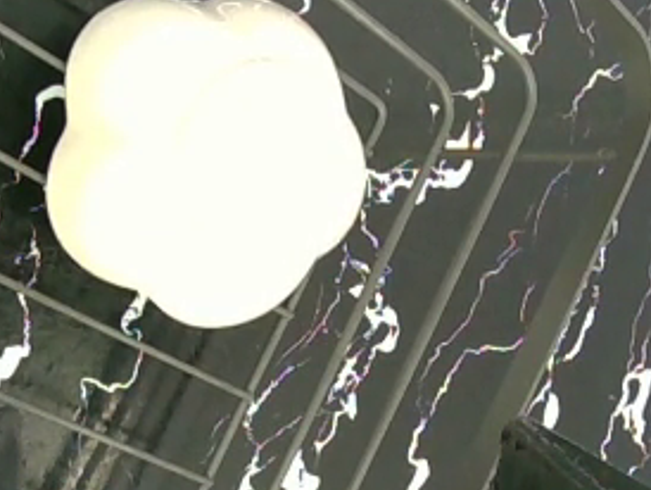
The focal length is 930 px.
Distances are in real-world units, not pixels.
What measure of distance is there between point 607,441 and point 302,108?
260 millimetres

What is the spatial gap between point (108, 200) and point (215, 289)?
0.128ft

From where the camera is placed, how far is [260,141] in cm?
24.1

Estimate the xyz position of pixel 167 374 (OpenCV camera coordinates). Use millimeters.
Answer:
(-53, 43, 307)

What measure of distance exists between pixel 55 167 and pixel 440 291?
0.17 metres

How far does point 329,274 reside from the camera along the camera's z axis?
1.110 ft

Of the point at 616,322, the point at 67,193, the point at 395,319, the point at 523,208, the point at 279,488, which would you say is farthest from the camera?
the point at 616,322

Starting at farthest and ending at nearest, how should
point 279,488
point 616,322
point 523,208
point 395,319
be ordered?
1. point 616,322
2. point 523,208
3. point 395,319
4. point 279,488

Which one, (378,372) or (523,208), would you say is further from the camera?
(523,208)

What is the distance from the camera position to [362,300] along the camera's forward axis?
1.108 feet

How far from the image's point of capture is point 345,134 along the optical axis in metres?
0.26

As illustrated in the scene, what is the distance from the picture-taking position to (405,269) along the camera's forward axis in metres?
0.36

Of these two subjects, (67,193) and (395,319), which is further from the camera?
(395,319)

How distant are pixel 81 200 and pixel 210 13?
0.06 m

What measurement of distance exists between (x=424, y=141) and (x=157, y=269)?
0.14 meters

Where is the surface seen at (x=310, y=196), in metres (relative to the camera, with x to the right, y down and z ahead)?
(-0.005, -0.013, 0.253)

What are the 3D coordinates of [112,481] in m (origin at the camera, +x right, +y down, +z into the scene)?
(-0.070, 0.078, 0.299)

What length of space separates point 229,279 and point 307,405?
0.323 ft

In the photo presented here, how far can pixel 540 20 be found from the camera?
0.38 metres

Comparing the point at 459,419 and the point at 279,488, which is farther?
the point at 459,419

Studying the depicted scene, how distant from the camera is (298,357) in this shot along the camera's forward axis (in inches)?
13.18

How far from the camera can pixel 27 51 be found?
27.3 centimetres

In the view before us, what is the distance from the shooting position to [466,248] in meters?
0.37
